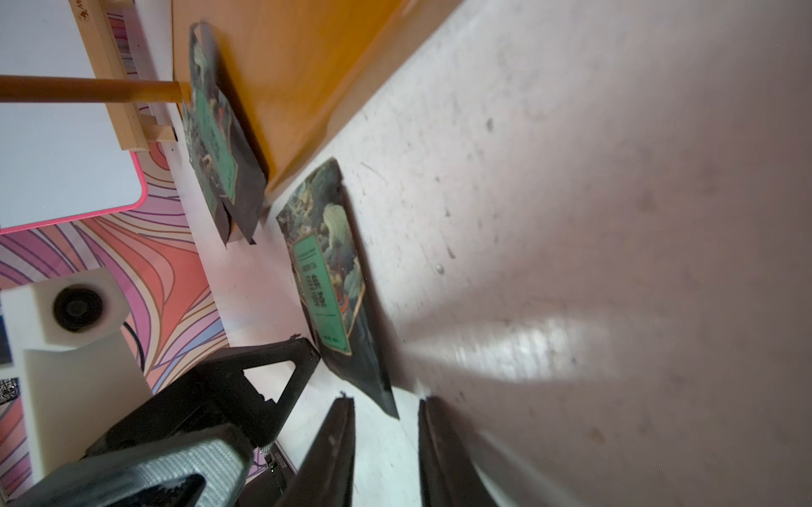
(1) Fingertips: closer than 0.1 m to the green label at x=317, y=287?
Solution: Yes.
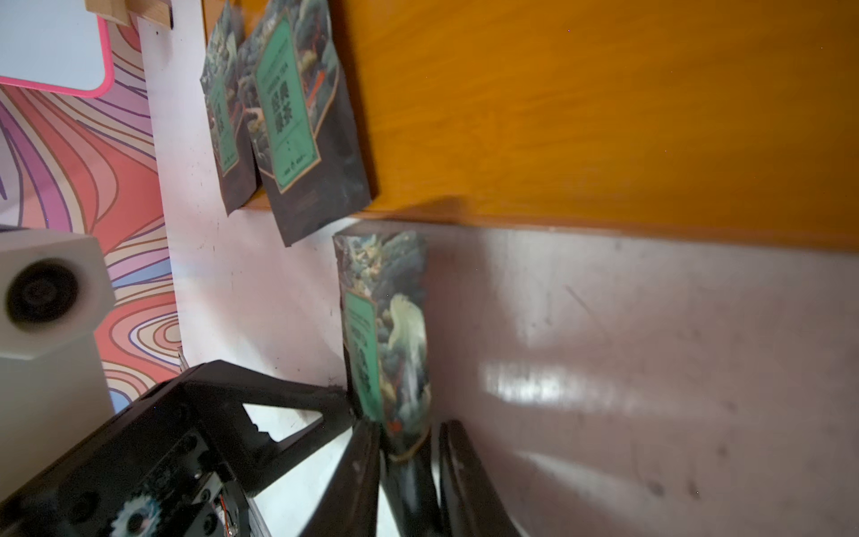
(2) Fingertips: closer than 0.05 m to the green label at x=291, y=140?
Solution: No.
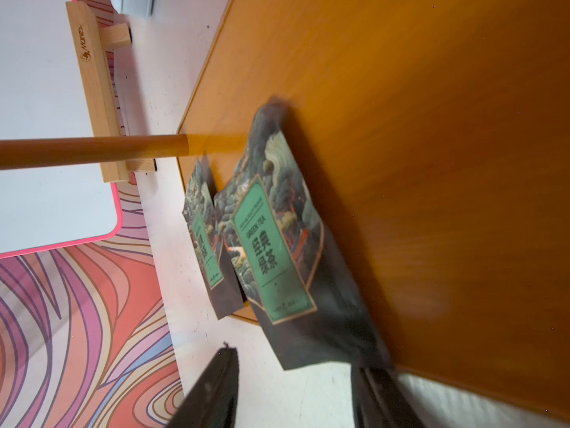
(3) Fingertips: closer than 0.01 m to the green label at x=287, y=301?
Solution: No.
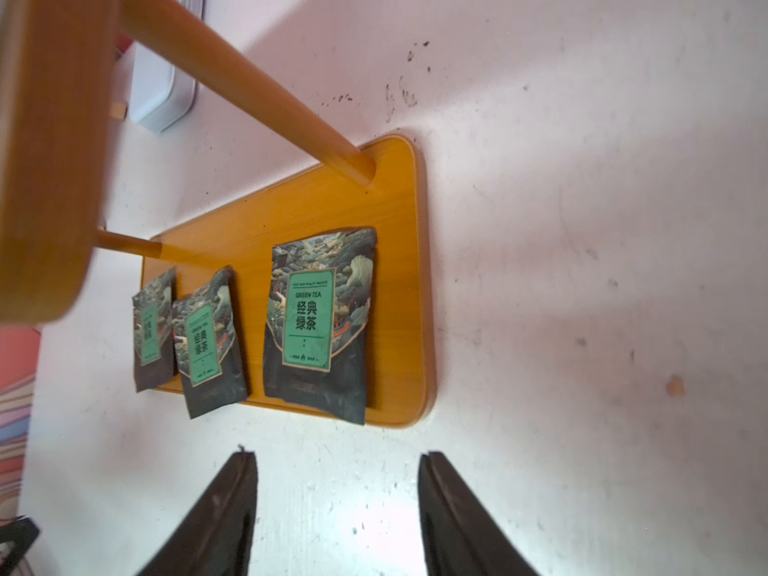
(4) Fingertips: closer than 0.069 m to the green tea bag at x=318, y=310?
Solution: No.
